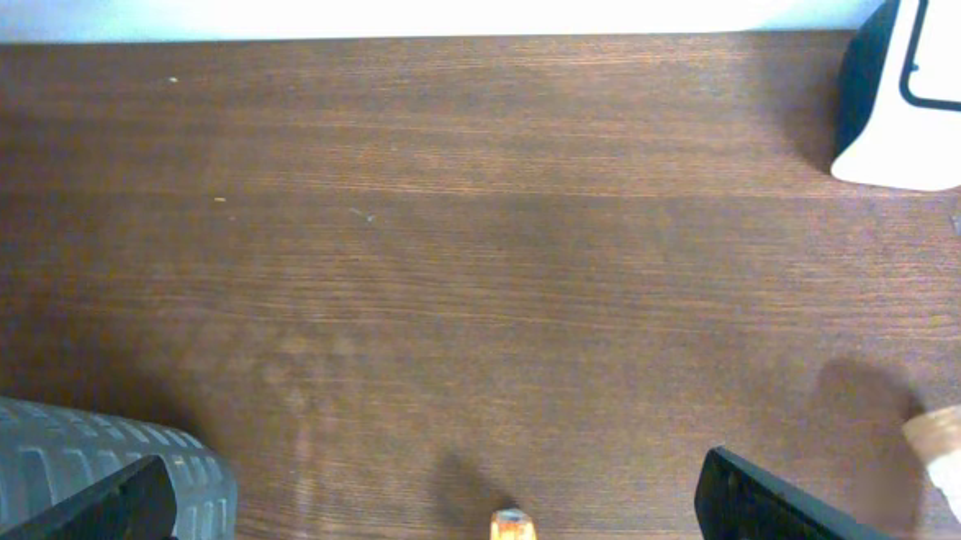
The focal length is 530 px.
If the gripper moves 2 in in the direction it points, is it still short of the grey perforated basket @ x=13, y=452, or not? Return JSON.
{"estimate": true}

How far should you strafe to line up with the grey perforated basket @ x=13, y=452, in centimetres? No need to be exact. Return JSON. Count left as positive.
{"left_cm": 14}

